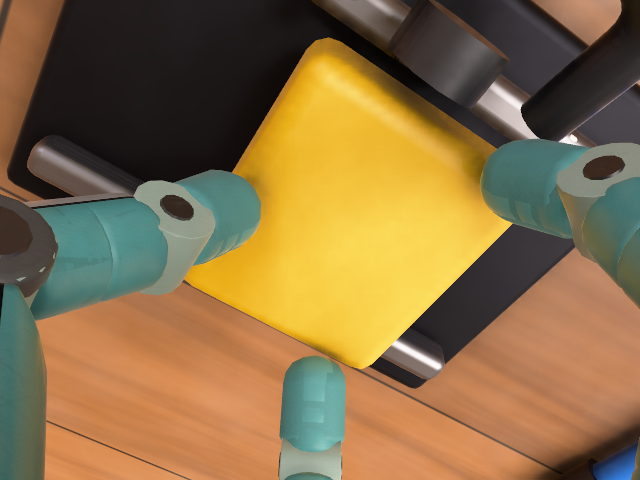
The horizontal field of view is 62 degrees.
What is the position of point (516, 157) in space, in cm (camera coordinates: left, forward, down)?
(-4.0, 10.9, -1.7)

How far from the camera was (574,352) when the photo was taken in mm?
222

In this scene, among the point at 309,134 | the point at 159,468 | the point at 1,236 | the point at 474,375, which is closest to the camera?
the point at 1,236

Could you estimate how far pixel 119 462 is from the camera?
0.282 metres

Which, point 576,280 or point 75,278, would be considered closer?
point 75,278

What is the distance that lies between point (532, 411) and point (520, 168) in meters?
0.173

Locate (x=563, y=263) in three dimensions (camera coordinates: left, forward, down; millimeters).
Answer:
(-91, 199, 9)

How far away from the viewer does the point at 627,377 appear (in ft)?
0.748

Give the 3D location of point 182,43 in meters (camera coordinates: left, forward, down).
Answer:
(0.040, 0.155, -0.057)

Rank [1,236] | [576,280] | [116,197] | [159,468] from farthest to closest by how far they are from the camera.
[159,468] > [576,280] > [116,197] > [1,236]

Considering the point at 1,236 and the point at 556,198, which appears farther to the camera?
the point at 556,198

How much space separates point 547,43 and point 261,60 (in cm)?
8.1

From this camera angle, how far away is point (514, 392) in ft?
0.777

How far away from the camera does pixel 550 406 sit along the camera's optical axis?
24.0 centimetres

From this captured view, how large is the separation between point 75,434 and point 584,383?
0.800ft

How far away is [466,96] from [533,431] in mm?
195

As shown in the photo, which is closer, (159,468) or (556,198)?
(556,198)

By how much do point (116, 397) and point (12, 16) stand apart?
169 mm

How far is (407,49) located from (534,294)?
0.132 metres

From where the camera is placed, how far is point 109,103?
166 mm

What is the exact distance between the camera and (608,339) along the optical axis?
0.714 feet

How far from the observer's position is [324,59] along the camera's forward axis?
115mm

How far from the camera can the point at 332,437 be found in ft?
0.475
